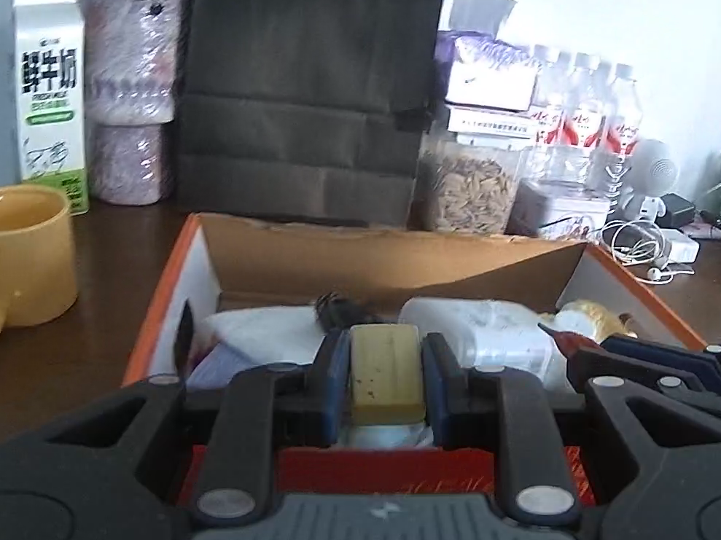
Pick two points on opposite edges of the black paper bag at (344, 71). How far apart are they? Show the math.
Physical span ≈ 25.4 cm
Edge pixels: (188, 52), (432, 83)
Span in pixels = √((432 − 188)² + (83 − 52)²) = 246 px
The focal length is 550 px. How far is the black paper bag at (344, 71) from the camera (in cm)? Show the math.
Depth = focal length × physical span ÷ span in pixels = 550 × 25.4 ÷ 246 = 56.8 cm
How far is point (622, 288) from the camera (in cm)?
39.2
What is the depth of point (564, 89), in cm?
67.0
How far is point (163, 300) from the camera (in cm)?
27.5
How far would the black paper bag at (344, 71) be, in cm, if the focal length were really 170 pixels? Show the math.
Depth = focal length × physical span ÷ span in pixels = 170 × 25.4 ÷ 246 = 17.6 cm
